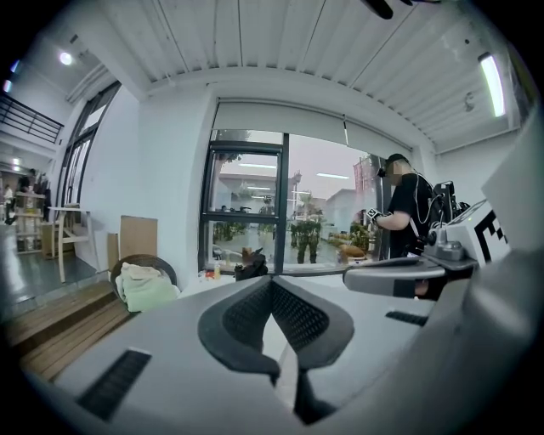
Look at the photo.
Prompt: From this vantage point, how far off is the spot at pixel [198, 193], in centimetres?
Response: It's about 125.4 cm away.

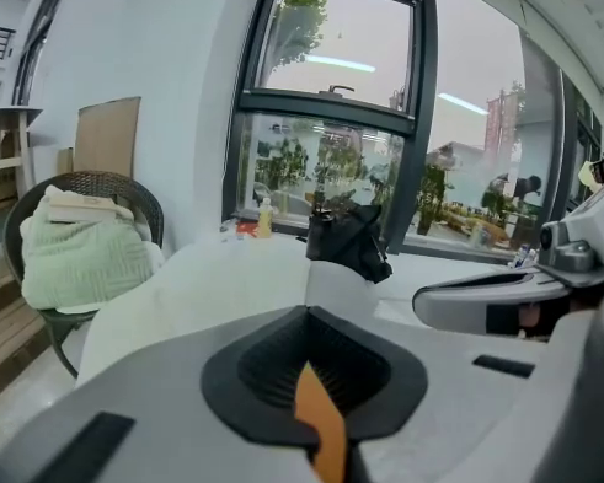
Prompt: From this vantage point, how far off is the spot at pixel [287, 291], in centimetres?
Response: It's about 55.5 cm away.

